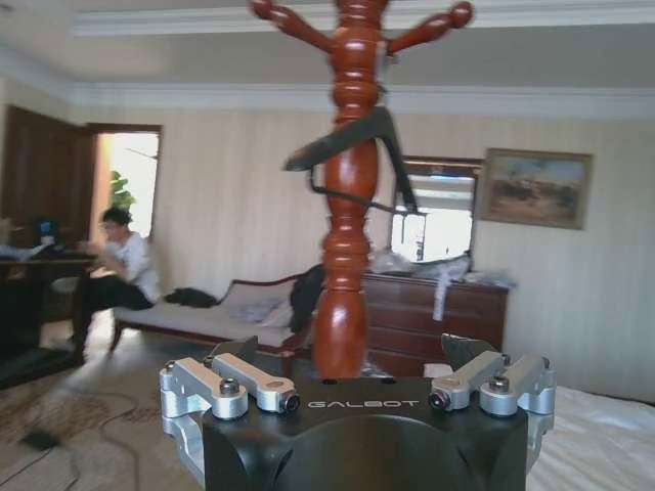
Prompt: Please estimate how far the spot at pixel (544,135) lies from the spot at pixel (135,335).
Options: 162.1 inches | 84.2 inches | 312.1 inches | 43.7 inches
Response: 162.1 inches

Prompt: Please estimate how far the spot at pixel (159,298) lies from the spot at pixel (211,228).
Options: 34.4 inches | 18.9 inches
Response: 34.4 inches

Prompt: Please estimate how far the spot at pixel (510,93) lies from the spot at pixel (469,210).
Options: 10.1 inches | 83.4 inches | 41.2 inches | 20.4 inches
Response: 41.2 inches

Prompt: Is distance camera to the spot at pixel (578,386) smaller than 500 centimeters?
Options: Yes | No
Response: Yes

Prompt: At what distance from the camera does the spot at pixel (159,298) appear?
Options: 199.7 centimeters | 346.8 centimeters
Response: 346.8 centimeters

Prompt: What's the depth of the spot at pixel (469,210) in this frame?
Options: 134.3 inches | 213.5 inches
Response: 134.3 inches

